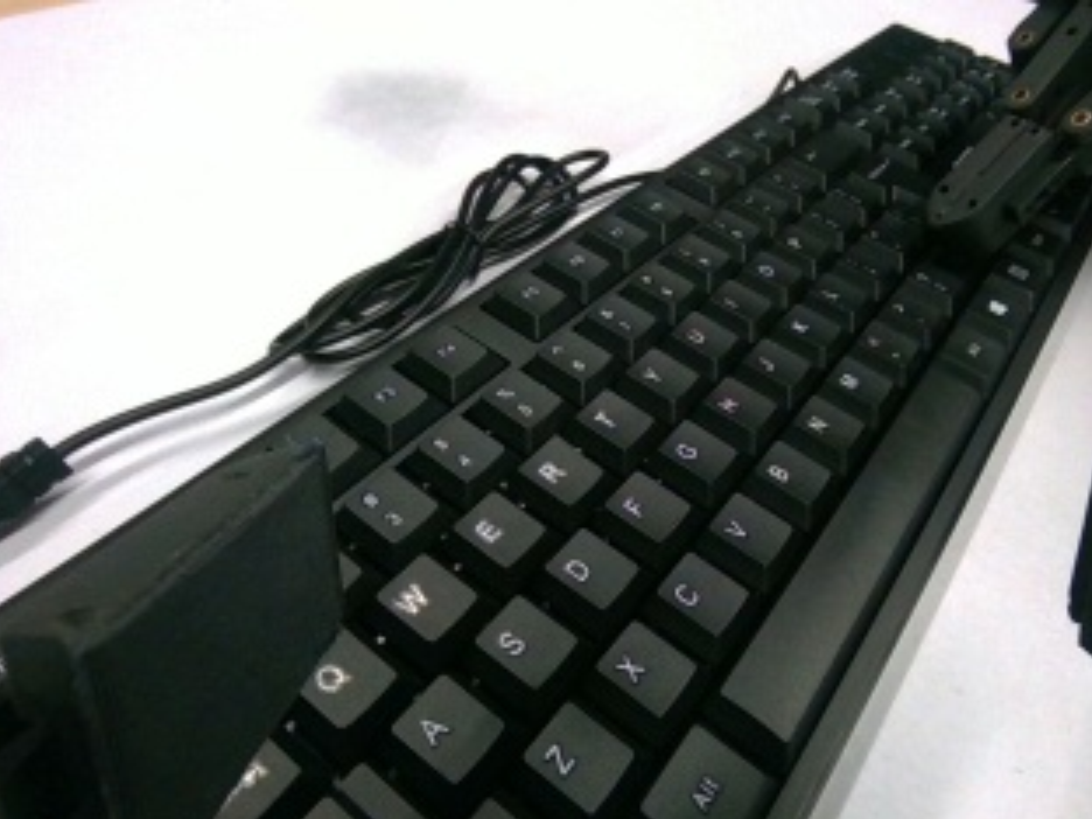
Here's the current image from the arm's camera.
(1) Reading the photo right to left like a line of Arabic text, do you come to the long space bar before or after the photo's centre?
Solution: Before.
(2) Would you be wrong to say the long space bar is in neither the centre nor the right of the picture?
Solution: Yes.
